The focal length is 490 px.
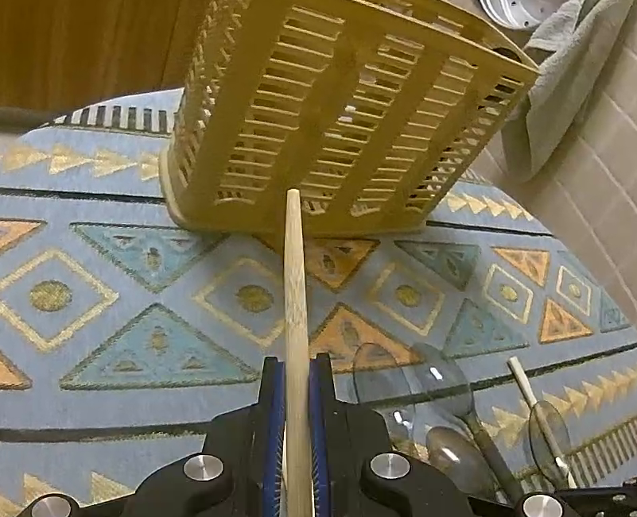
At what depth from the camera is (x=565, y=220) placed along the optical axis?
65.3cm

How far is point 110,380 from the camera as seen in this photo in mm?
189

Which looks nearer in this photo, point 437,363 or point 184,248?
point 184,248

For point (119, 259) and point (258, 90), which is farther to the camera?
point (119, 259)

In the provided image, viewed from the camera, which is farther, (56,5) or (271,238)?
(56,5)

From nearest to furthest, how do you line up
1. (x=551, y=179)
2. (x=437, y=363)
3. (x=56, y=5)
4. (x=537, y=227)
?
(x=437, y=363), (x=537, y=227), (x=551, y=179), (x=56, y=5)

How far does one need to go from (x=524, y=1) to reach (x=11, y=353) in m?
0.882

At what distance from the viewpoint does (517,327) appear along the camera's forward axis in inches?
13.08

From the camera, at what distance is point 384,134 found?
0.827ft

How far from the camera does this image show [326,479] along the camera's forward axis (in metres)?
0.080

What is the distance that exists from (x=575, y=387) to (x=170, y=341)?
0.926 ft

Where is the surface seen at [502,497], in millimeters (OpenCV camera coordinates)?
(101, 130, 231)

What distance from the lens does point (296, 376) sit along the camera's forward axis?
0.404 feet

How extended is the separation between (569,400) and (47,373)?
32.2 centimetres

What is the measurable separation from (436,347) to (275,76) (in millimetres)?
180

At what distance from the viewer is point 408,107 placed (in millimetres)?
241

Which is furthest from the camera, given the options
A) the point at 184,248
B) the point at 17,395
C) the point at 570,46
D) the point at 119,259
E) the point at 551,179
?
the point at 551,179

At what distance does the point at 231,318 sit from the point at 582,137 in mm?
612

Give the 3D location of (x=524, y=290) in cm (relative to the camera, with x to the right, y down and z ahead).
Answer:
(16.4, 2.5, 36.6)

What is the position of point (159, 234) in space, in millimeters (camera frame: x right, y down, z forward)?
(-85, -13, 251)

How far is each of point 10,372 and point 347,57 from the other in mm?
199

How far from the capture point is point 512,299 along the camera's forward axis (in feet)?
1.154

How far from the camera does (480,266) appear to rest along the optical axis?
1.184 feet
